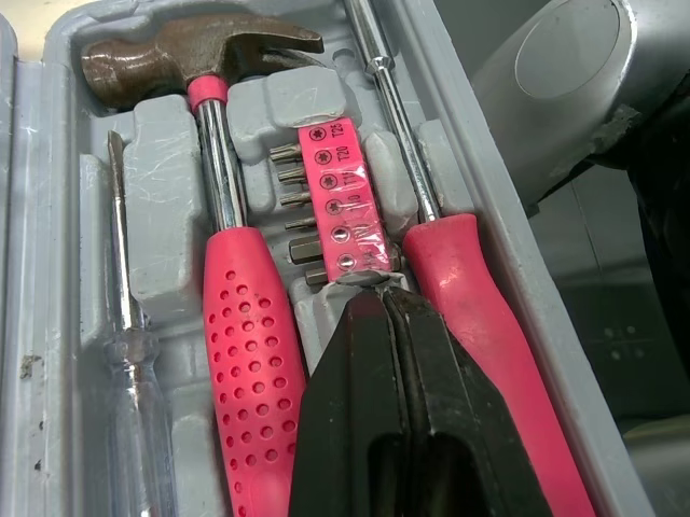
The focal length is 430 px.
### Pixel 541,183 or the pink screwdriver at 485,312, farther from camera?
pixel 541,183

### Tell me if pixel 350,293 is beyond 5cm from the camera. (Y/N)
Y

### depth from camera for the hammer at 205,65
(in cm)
11.7cm

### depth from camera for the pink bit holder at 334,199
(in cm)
10.3cm

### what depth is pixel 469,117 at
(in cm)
11.0cm

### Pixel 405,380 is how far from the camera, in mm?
65mm

